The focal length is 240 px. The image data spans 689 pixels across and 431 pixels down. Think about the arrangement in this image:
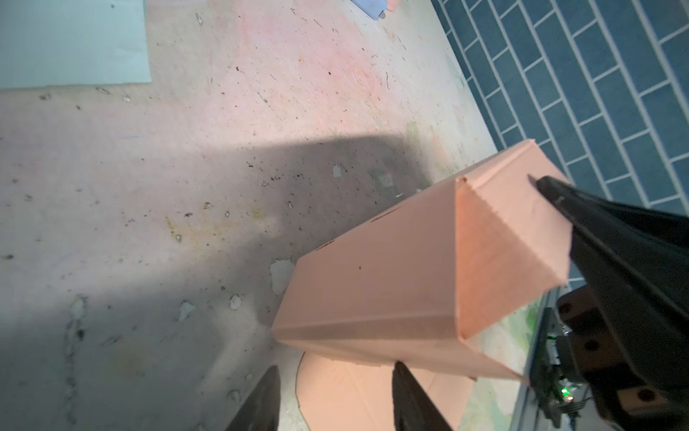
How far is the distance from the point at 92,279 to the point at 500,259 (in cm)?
15.4

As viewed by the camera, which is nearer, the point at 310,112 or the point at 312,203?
the point at 312,203

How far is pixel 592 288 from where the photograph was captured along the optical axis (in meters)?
0.10

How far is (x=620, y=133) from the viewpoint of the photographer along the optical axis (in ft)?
1.58

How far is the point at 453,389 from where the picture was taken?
22.5 cm

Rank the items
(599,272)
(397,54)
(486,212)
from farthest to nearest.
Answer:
1. (397,54)
2. (599,272)
3. (486,212)

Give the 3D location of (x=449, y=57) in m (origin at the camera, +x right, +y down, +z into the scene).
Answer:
(0.256, -0.373, 0.542)

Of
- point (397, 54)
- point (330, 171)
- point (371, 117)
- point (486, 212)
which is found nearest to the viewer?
point (486, 212)

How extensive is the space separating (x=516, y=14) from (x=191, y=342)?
813mm

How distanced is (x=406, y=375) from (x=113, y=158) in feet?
0.52

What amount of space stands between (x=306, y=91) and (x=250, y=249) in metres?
0.15

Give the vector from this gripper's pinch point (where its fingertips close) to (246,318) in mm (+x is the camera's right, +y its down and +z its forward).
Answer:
(-48, -8, 40)

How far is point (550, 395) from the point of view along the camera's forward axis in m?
0.34

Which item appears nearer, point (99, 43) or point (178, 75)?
point (99, 43)

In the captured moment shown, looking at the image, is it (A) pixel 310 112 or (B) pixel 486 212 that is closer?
(B) pixel 486 212

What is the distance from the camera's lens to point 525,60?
1.802 feet

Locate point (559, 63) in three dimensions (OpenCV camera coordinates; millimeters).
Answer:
(475, -340, 514)

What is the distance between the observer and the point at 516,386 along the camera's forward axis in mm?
306

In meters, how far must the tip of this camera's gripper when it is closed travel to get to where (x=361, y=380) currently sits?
0.09

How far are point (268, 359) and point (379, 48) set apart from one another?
37.7cm

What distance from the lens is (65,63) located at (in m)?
0.11

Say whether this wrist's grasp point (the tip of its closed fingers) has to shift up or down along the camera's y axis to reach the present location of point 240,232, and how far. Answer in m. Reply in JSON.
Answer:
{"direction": "up", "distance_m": 0.052}

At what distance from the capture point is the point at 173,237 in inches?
4.87

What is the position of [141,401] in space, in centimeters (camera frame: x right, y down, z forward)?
(-8.1, 6.4, 10.0)

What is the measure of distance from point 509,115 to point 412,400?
2.410 feet

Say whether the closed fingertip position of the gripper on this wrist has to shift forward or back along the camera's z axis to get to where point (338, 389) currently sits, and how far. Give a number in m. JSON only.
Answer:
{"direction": "forward", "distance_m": 0.061}

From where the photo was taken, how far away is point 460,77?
22.06 inches
